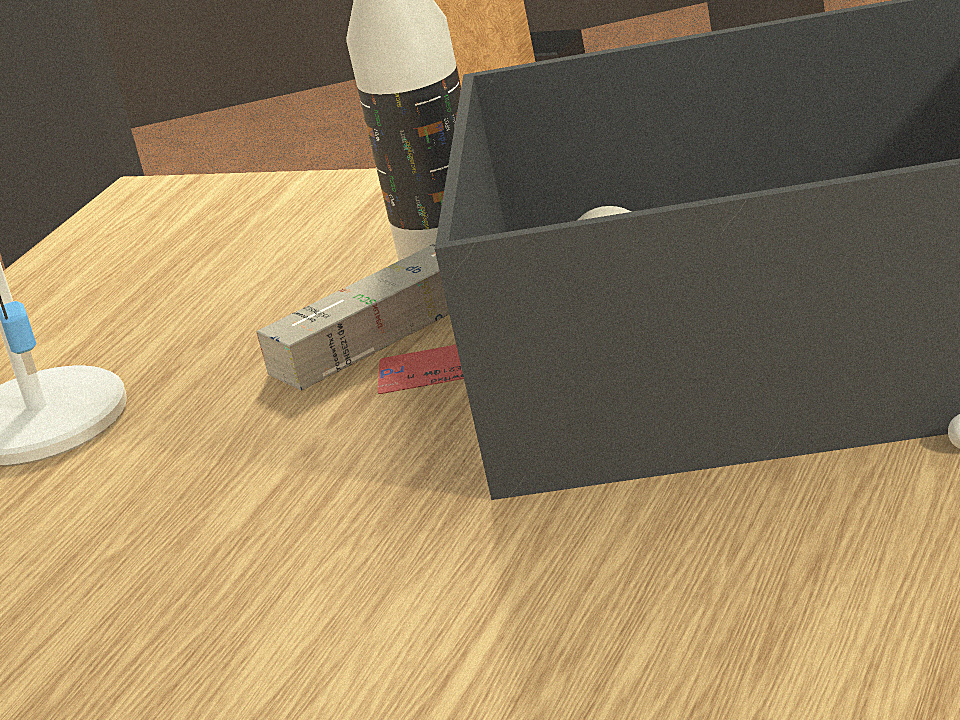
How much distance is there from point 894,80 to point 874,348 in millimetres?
302

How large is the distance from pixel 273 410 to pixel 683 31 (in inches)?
136.72

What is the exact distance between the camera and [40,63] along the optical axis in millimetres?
3590

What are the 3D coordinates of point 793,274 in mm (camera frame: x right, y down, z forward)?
(179, -49, 1156)

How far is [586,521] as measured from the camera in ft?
3.907

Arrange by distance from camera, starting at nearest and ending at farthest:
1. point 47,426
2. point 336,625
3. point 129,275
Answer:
point 336,625, point 47,426, point 129,275

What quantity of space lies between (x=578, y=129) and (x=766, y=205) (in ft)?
1.043

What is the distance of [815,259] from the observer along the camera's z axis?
1151mm

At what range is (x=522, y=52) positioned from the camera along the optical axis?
3.137 metres

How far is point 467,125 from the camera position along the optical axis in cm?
133.9

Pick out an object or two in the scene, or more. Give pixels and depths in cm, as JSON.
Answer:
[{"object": "card", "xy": [419, 369], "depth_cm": 141.0}]

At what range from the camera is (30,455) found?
139.5 centimetres

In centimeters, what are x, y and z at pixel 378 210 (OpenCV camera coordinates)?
(-8.5, -12.5, 169.1)

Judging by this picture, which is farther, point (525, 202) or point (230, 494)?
point (525, 202)

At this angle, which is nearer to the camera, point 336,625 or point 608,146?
point 336,625

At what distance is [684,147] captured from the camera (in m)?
1.434

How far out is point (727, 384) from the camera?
119.0 centimetres
